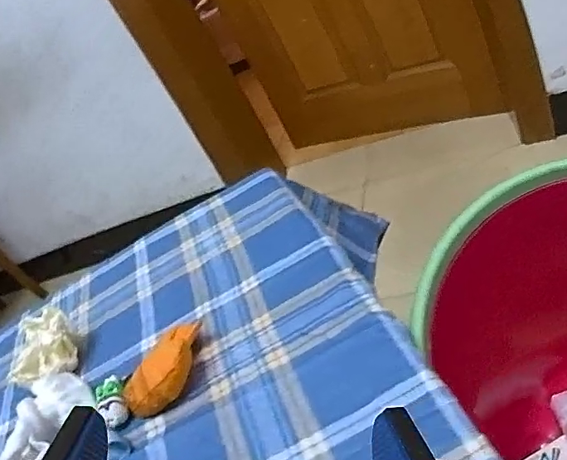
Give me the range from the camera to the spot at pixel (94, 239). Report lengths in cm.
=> Somewhere near 184.5 centimetres.
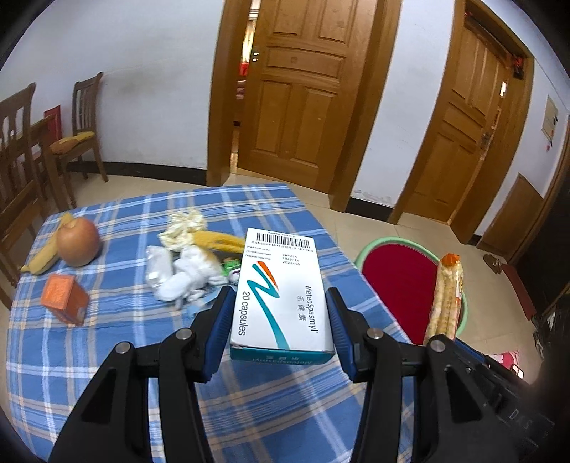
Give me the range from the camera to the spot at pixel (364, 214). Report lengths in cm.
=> Somewhere near 149.5 centimetres.
